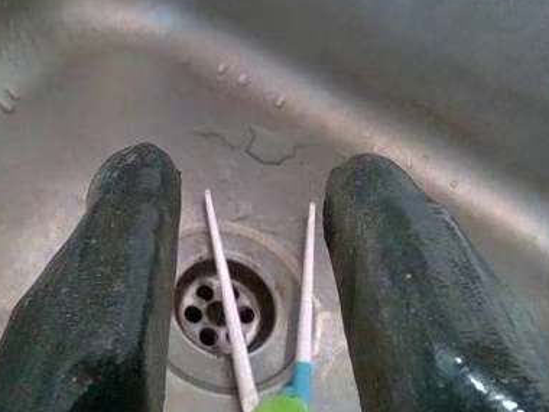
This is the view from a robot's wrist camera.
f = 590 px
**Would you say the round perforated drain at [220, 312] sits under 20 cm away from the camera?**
No.

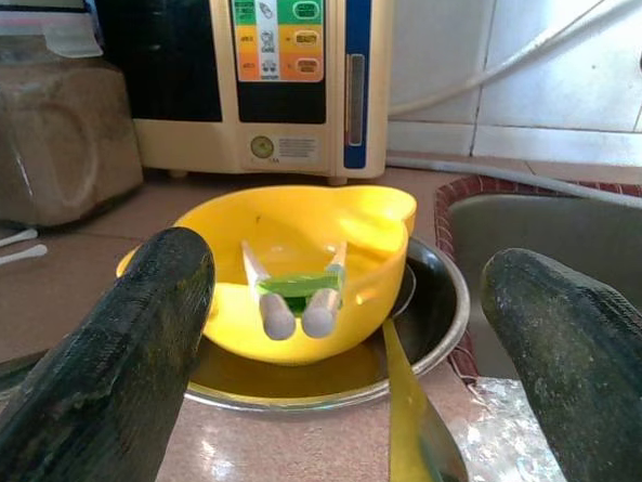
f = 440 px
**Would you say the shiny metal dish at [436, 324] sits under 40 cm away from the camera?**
Yes.

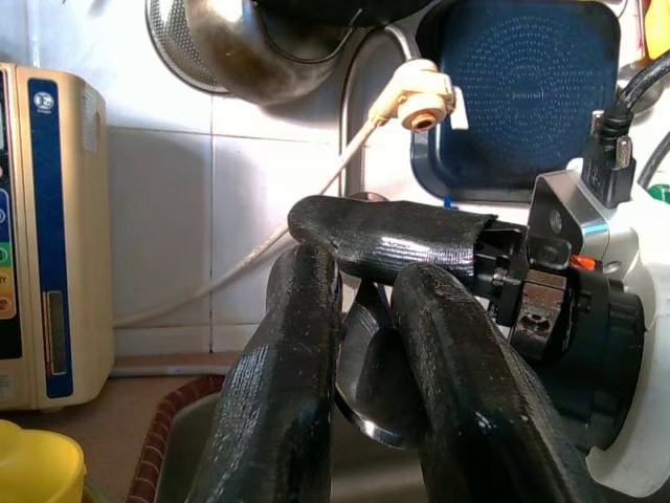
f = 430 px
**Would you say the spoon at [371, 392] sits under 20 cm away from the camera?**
Yes.

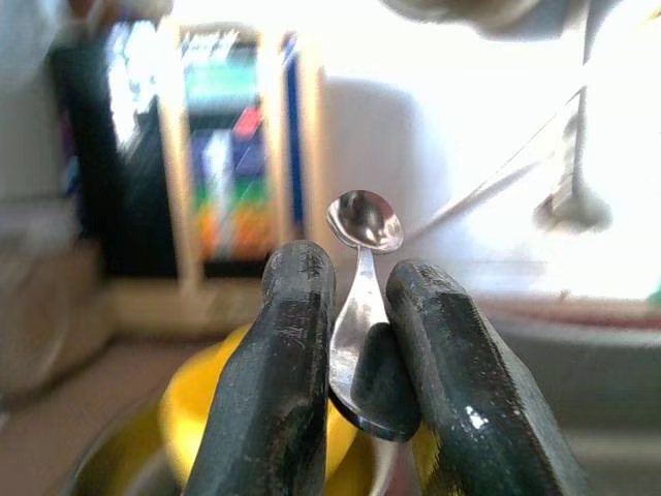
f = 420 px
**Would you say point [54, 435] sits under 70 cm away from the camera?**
Yes.

